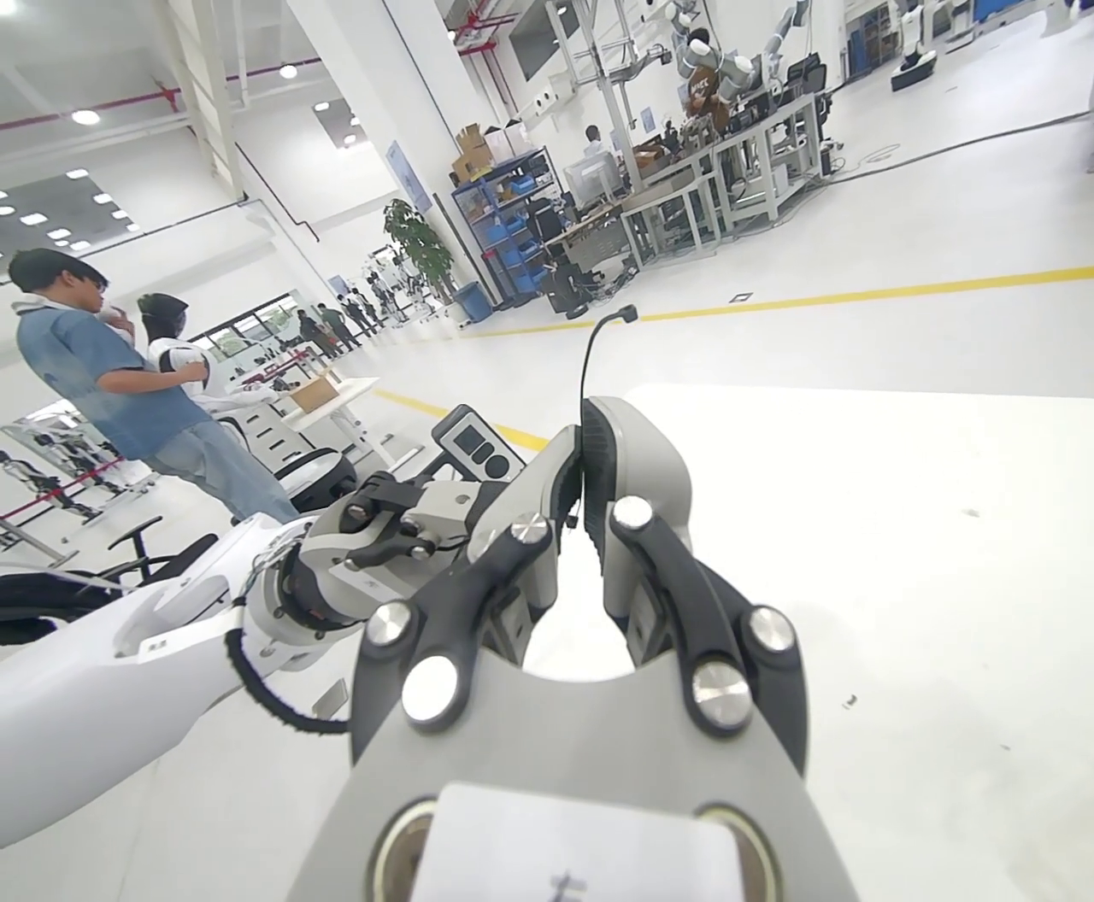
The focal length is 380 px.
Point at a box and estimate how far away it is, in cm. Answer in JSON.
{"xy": [313, 393], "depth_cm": 260.2}
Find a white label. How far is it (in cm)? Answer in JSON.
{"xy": [496, 844], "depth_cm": 4.3}
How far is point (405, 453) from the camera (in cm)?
286.3
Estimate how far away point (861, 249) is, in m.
2.40
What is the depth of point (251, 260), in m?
5.90
